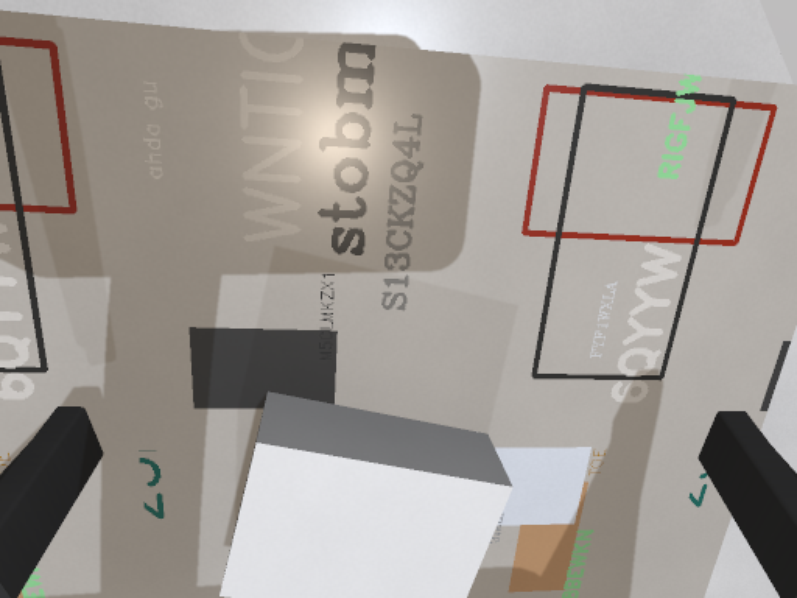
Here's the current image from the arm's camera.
<question>What lateral offset separates pixel (582, 330) from the gripper's fingertips? Answer in centimeters. Use signs: + is right.</question>
<answer>3.8</answer>
<question>Distance, please: fingertips to the block. Answer in centimeters.</question>
<answer>1.6</answer>
<question>What's the distance from the claw tips to the book? Answer in centimeters.</question>
<answer>2.7</answer>
<question>How much do the fingers need to go left or right to get in line with pixel (363, 337)? Answer in centimeters. Positive means right.</question>
<answer>-0.7</answer>
